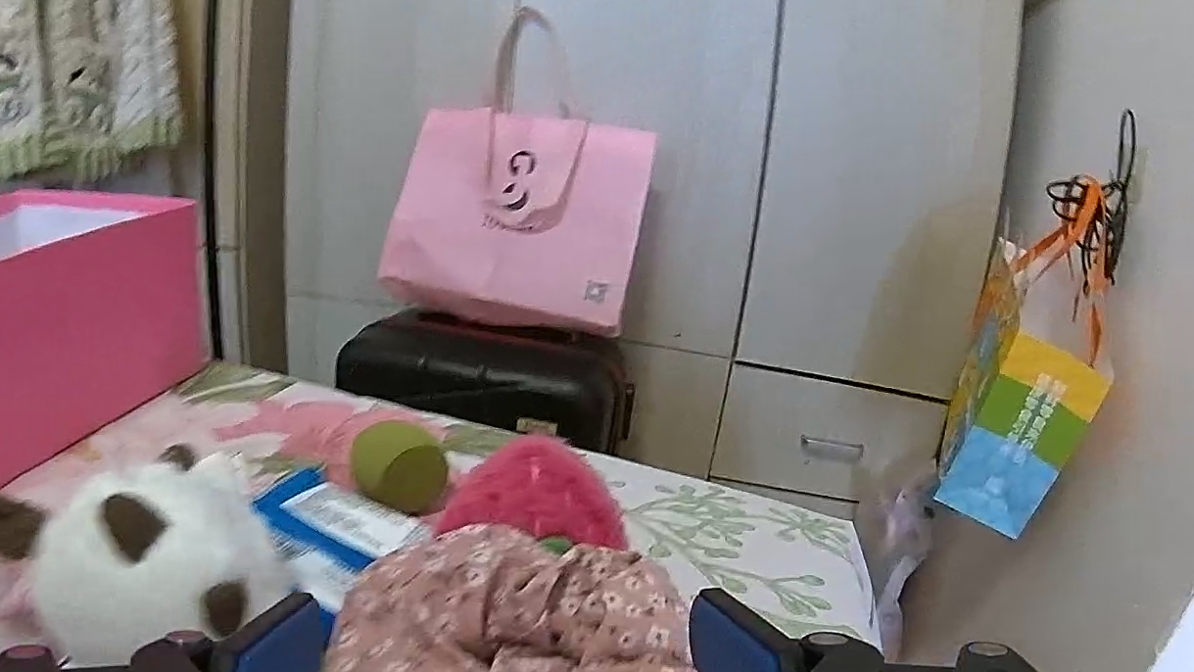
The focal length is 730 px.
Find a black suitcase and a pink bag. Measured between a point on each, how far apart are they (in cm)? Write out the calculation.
Black suitcase: at (481, 374), depth ~ 84.8 cm
Pink bag: at (517, 235), depth ~ 85.7 cm
Difference in the image plane ~ 17.6 cm
Depth difference = 85.7 - 84.8 = 0.9 cm
Straight-line distance = sqrt(difference in the image plane**2 + depth difference**2) = sqrt(17.6**2 + 0.9**2) = 17.6 cm
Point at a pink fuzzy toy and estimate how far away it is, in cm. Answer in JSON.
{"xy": [530, 496], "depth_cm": 22.9}
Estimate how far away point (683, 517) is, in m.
0.338
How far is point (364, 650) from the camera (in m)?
0.190
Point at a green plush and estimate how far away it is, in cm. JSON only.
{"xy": [401, 468], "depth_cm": 30.5}
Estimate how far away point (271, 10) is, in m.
1.089
